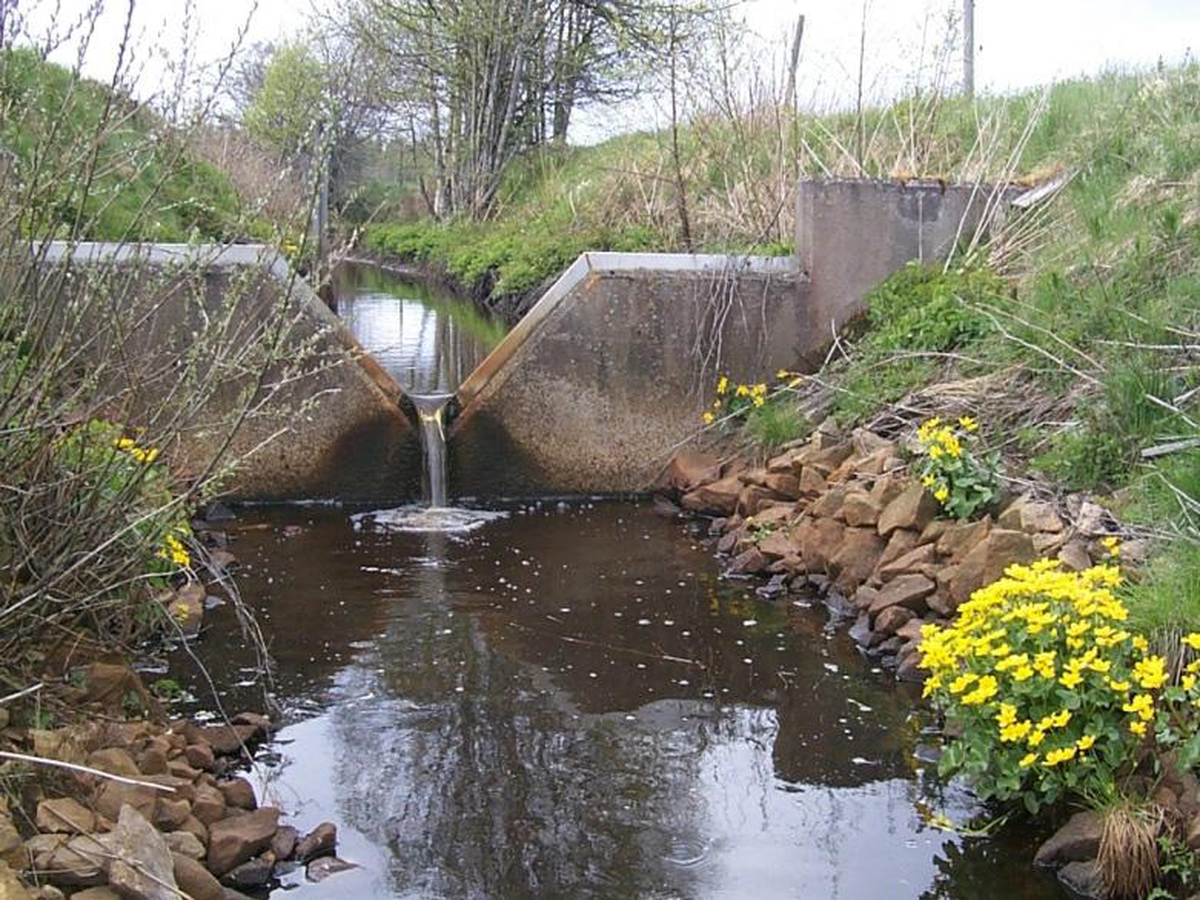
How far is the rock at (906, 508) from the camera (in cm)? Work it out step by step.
Edge pixels: (880, 535), (929, 492)
Actual size ~ 32.6 cm
Size in pixels = sqrt((929 - 880)**2 + (535 - 492)**2) = 65 px
Focal length ~ 1410 px
Distance from the camera = focal length * actual size / size in pixels = 1410 * 32.6 / 65 = 707.2 cm
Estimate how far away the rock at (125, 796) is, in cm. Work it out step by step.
Edge pixels: (95, 798), (155, 808)
Actual size ~ 17.9 cm
Size in pixels = sqrt((155 - 95)**2 + (808 - 798)**2) = 61 px
Distance from the camera = focal length * actual size / size in pixels = 1410 * 17.9 / 61 = 413.8 cm
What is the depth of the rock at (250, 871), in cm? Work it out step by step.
Edge pixels: (225, 884), (275, 862)
Actual size ~ 16.6 cm
Size in pixels = sqrt((275 - 225)**2 + (884 - 862)**2) = 55 px
Distance from the camera = focal length * actual size / size in pixels = 1410 * 16.6 / 55 = 425.6 cm
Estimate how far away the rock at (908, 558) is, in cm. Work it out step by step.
Edge pixels: (878, 579), (933, 548)
Actual size ~ 30.7 cm
Size in pixels = sqrt((933 - 878)**2 + (579 - 548)**2) = 63 px
Distance from the camera = focal length * actual size / size in pixels = 1410 * 30.7 / 63 = 687.1 cm
